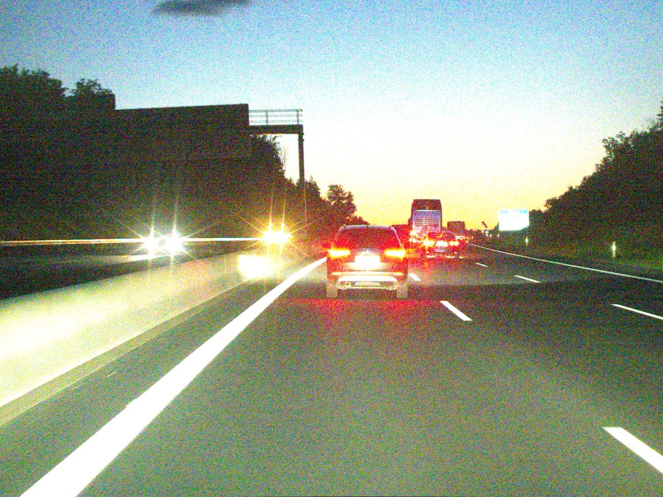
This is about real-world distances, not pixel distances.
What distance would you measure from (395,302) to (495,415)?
17692 millimetres

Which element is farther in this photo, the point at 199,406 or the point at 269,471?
the point at 199,406

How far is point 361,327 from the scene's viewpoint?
22243 mm

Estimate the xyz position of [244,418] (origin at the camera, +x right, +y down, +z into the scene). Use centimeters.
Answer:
(-71, 137, 1150)

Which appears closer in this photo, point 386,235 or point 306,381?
point 306,381

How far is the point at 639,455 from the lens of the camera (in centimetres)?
978

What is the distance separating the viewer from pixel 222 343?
61.0 feet

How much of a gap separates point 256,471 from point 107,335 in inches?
312

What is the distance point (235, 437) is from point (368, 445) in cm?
100

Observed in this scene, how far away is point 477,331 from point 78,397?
10.2 metres

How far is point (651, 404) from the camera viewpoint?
1262 centimetres

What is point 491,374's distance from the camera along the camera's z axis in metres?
15.3

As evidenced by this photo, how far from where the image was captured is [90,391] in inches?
519

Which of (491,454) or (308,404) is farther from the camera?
(308,404)

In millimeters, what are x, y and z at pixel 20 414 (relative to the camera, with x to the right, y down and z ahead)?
(-2499, 1326, 11461)

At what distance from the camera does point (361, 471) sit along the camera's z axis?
9.15 meters

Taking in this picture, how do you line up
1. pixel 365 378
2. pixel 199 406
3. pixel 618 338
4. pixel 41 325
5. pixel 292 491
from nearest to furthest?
pixel 292 491 < pixel 199 406 < pixel 41 325 < pixel 365 378 < pixel 618 338

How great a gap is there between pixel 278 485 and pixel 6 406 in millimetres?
3585

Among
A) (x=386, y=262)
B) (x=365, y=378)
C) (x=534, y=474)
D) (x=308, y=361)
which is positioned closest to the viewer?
(x=534, y=474)

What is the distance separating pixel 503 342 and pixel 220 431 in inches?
361

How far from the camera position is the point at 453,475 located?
893 cm

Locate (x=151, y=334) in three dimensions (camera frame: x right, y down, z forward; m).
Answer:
(-2.45, 1.16, 19.35)

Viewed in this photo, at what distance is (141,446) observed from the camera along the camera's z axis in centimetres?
994
